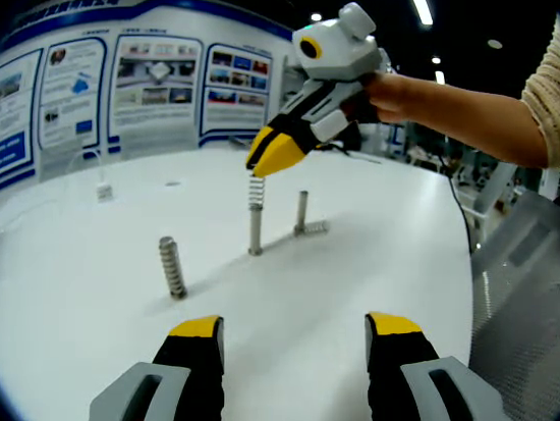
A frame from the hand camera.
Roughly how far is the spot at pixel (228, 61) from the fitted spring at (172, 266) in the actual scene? 2576 millimeters.
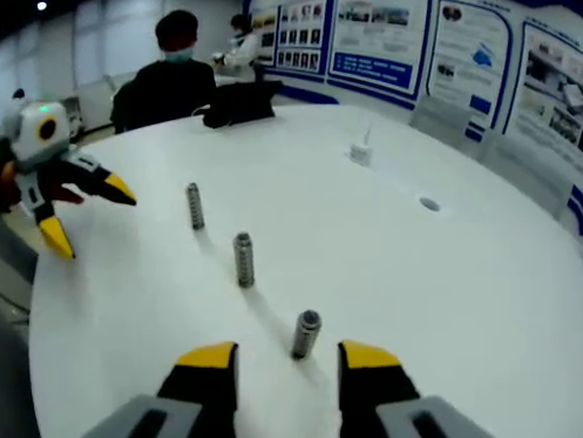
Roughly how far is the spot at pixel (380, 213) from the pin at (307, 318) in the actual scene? 245 millimeters.
